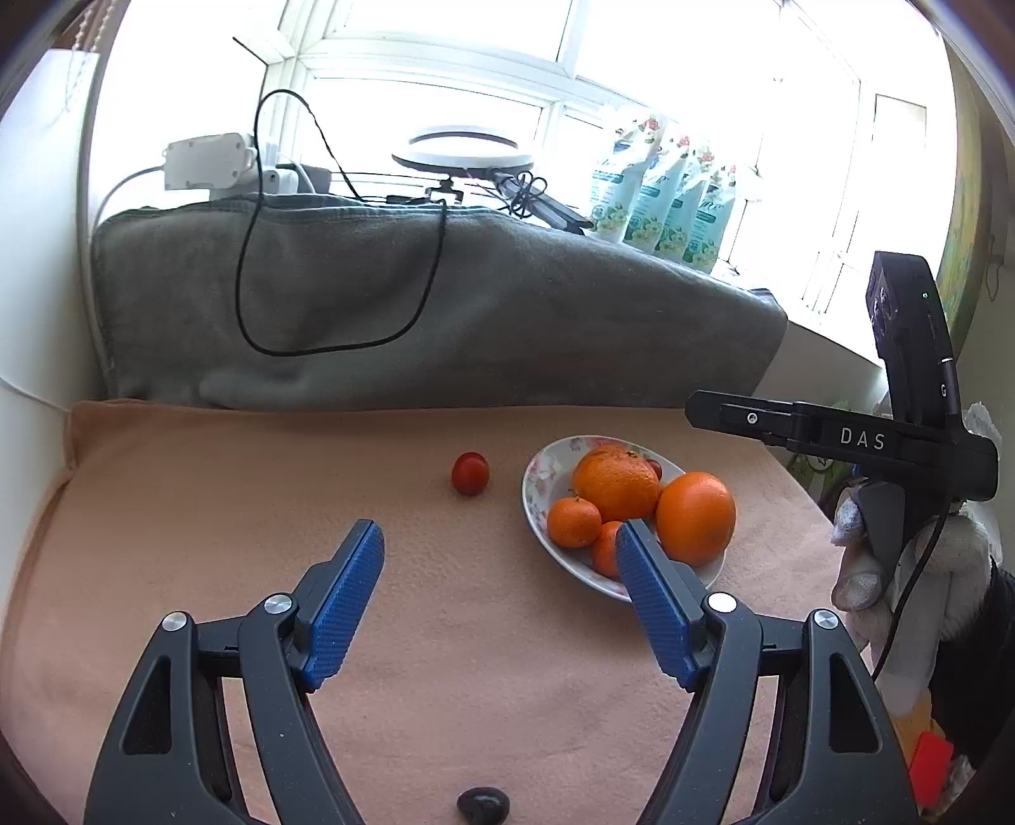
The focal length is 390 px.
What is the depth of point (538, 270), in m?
0.31
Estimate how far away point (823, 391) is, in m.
0.60
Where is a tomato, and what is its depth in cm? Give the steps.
Pixel: (470, 473)
Edge pixels: (470, 452), (470, 497)
Apparent size = 497 − 452 = 45 px
Physical size ≈ 3.5 cm
Depth = focal length × physical size ÷ apparent size = 390 × 3.5 ÷ 45 = 30.3 cm
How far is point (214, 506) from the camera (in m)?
0.23
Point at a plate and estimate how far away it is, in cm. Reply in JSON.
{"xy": [540, 508], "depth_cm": 28.1}
